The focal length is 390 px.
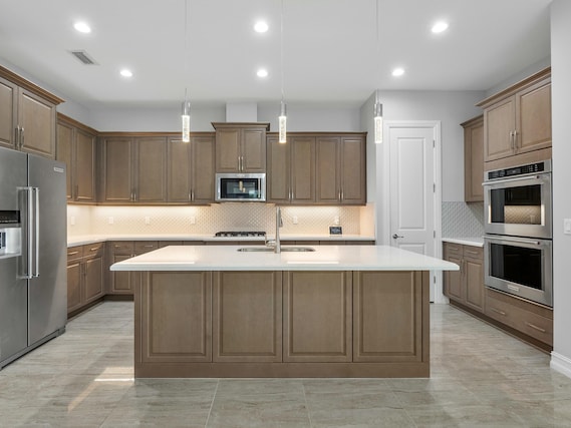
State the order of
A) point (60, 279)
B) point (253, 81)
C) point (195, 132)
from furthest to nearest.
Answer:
point (195, 132) > point (253, 81) > point (60, 279)

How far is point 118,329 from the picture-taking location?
4.15 metres

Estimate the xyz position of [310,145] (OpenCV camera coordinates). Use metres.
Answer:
(0.37, -1.01, 5.79)

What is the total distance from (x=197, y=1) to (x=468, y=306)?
4.32 meters

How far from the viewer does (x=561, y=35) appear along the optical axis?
3027 mm

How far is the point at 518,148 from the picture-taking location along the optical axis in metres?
3.72

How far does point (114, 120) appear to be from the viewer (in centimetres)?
605

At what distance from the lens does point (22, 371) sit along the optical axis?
299 centimetres

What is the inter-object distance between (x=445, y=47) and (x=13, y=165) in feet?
13.6

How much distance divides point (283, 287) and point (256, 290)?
0.20m

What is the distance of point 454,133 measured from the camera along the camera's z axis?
5305mm

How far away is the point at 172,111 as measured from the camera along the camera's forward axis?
6077 mm

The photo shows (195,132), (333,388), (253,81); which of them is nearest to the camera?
(333,388)

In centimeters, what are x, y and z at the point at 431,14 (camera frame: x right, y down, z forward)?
(124, -170, 334)

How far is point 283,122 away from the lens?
9.26ft

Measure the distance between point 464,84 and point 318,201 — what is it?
2.46 meters

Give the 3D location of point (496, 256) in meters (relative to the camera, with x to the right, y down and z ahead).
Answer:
(2.17, 0.43, 4.04)

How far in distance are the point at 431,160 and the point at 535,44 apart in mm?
1759

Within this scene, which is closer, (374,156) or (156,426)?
(156,426)

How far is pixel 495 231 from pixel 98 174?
5.27 meters

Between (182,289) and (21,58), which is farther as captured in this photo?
(21,58)

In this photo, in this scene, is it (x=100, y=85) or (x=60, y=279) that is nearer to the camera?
(x=60, y=279)

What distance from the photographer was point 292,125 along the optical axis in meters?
6.12
